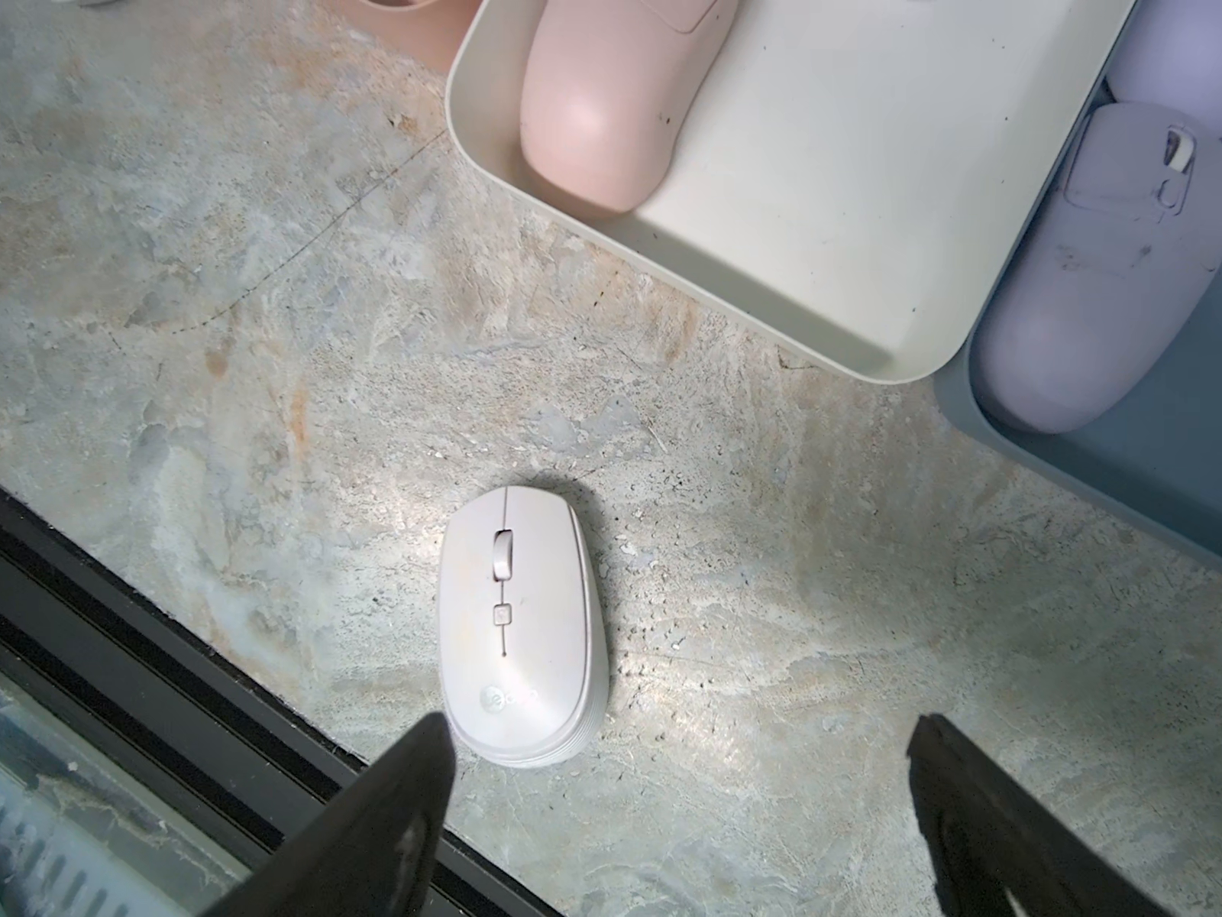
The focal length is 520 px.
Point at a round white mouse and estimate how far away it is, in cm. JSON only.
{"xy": [522, 638], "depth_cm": 18.1}
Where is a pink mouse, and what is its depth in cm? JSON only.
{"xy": [619, 65], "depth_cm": 17.9}
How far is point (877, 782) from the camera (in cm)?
20.3
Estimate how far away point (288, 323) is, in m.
0.22
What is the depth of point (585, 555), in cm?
19.5
